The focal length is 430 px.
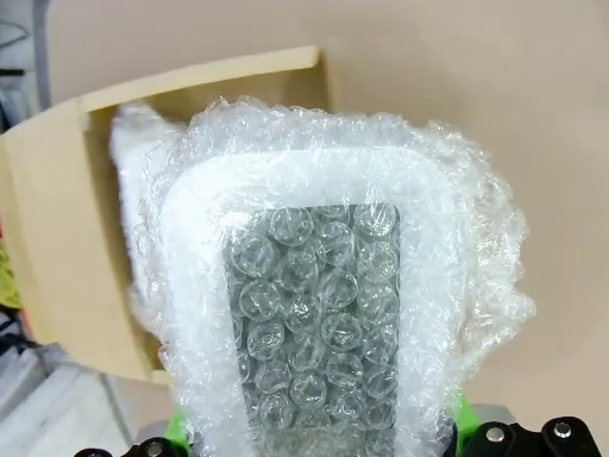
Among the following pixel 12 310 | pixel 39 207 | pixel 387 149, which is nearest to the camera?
pixel 387 149

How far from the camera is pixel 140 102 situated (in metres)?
0.278

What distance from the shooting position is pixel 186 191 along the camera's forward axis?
0.089 m

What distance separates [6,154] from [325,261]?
0.412m

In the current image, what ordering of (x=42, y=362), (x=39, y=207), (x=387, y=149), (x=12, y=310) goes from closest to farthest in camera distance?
(x=387, y=149) → (x=39, y=207) → (x=12, y=310) → (x=42, y=362)

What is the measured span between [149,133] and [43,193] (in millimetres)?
135

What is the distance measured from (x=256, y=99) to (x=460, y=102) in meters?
0.168

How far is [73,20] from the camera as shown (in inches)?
13.87

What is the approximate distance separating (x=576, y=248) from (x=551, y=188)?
63 millimetres

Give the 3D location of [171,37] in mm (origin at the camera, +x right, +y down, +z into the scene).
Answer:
(-117, -170, 346)

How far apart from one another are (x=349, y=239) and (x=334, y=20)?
11.37 inches

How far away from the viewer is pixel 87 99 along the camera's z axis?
0.917 feet

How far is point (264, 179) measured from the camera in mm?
88

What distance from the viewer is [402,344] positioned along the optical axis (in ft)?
0.321

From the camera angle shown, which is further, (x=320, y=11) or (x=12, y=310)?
(x=12, y=310)

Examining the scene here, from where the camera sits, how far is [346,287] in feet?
0.309

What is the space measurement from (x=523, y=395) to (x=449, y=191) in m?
0.401

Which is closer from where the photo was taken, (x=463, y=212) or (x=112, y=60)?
(x=463, y=212)

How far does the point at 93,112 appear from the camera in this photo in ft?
0.942

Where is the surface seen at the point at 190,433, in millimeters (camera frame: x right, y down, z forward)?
(-31, 54, 104)

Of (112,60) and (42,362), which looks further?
(42,362)

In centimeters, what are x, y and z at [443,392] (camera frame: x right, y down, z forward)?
(3.6, 4.2, 10.2)

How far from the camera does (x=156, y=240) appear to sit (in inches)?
3.67
